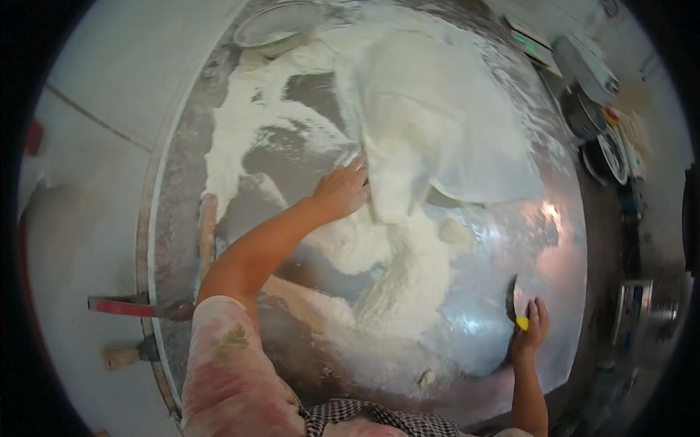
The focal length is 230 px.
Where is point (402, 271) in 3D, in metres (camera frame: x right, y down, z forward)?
(0.074, 0.086, 0.363)

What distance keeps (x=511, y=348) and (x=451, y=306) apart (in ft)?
0.63

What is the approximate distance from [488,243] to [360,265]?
252 mm

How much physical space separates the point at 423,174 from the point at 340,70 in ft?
1.07

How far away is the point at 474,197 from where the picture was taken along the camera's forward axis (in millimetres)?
390

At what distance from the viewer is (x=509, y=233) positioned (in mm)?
387

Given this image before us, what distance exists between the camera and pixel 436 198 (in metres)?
0.39

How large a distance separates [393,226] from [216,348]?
1.036 feet

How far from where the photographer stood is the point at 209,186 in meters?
0.43

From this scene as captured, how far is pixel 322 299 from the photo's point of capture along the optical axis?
386mm

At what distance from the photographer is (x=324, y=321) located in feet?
1.23

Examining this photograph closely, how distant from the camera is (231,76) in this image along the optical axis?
478 mm

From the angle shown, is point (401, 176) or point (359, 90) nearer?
point (401, 176)

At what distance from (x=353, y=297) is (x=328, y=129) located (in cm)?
34.9

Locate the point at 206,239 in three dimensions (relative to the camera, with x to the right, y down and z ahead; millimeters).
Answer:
(-312, 40, 381)

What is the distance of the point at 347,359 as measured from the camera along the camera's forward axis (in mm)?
366

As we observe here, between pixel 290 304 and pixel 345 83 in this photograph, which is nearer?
pixel 290 304

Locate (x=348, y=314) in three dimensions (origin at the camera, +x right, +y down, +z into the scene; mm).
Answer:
(-18, 167, 373)

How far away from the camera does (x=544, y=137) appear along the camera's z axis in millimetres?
419

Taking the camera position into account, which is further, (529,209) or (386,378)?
(529,209)

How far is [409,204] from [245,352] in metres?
0.33
